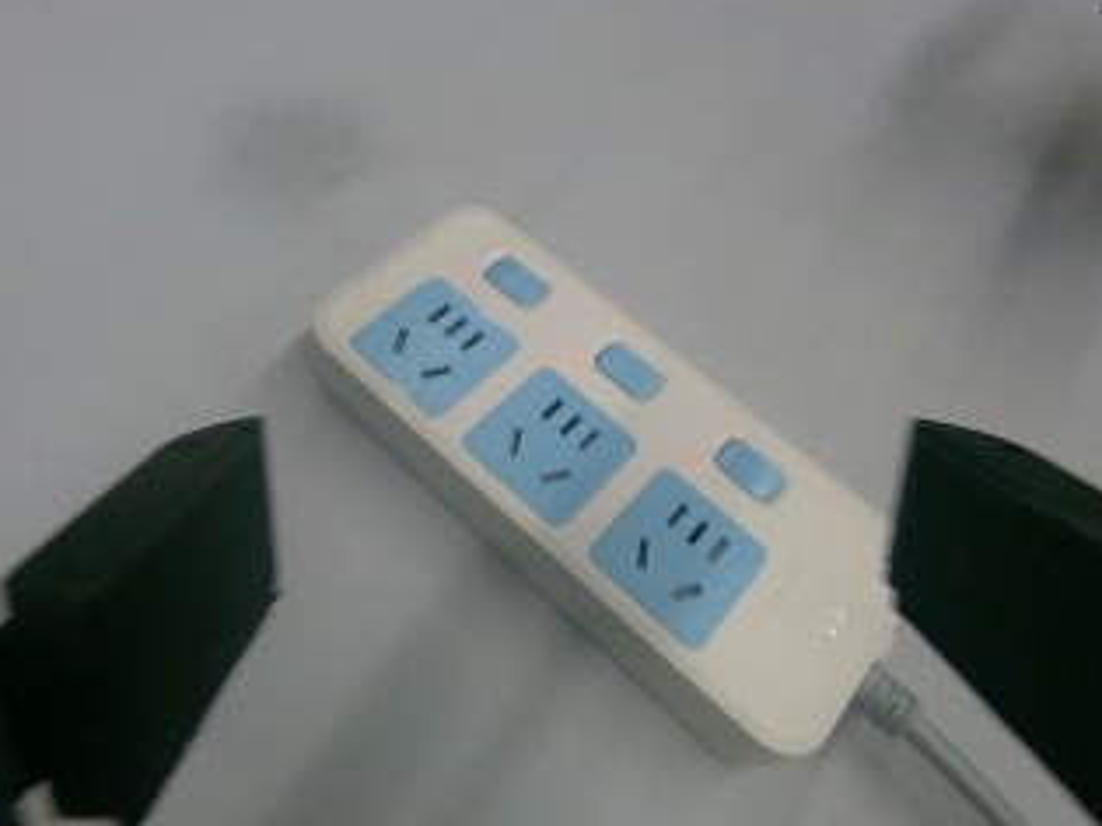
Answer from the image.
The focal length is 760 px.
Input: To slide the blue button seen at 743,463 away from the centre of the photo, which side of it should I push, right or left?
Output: left
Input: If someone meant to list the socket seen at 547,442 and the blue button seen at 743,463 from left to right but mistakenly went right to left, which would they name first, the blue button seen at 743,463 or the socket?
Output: the blue button
